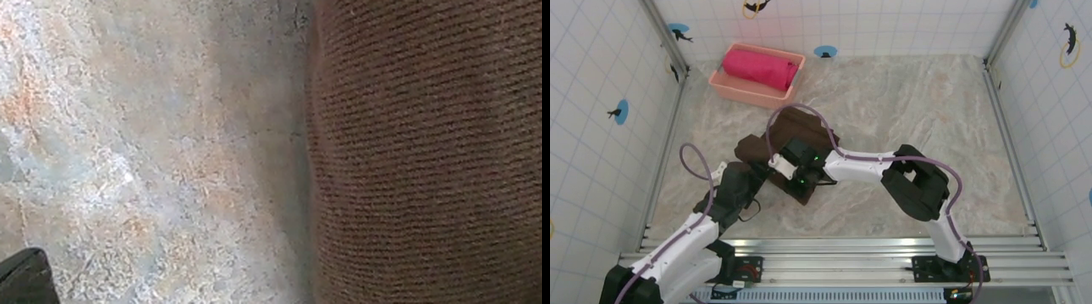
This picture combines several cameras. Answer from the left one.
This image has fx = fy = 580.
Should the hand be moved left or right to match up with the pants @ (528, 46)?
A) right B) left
A)
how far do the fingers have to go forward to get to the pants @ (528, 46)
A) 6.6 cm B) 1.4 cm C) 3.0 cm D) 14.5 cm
B)
